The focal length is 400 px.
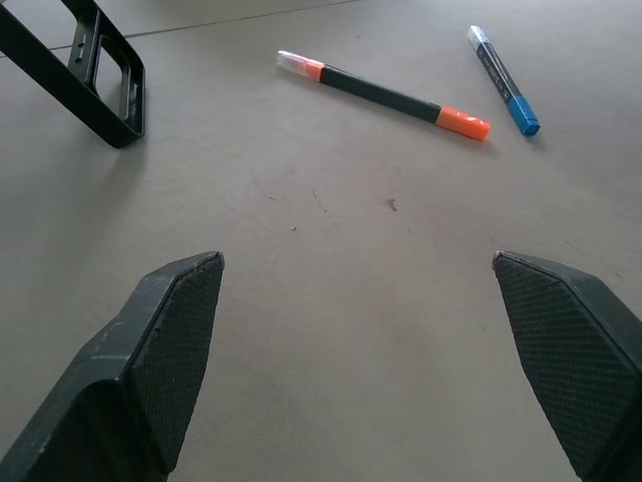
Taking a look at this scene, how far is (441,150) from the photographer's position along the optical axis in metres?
0.215

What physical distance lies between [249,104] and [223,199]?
0.236ft

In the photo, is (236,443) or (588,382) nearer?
(588,382)

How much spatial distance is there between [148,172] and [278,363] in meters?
0.112

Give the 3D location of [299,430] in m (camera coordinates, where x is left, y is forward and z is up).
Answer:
(0.007, 0.124, -0.059)

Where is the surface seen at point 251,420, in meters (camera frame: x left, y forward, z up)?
(0.022, 0.124, -0.056)

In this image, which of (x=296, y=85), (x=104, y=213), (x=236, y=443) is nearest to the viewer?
(x=236, y=443)

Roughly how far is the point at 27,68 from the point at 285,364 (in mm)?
153

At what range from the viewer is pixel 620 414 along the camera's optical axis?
6.0cm

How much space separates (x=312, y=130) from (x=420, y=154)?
0.196ft

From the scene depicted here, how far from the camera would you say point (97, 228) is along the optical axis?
6.45 inches

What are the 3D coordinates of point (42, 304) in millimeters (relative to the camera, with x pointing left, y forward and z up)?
(101, 141, -22)

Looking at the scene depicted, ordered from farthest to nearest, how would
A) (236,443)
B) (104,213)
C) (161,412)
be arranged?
(104,213)
(236,443)
(161,412)

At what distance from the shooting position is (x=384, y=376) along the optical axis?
13.5 centimetres

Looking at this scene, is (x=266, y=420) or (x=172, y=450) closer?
(x=172, y=450)

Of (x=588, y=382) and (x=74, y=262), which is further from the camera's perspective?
(x=74, y=262)

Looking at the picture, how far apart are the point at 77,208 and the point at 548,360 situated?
0.181 meters

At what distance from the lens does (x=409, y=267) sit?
6.49 inches

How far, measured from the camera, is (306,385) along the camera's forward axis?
0.432 ft

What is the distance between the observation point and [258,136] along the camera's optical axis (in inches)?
8.15

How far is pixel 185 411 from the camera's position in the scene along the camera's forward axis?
0.245 feet

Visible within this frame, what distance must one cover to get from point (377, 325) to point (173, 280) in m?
0.090

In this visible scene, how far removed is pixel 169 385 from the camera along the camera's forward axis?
67 mm
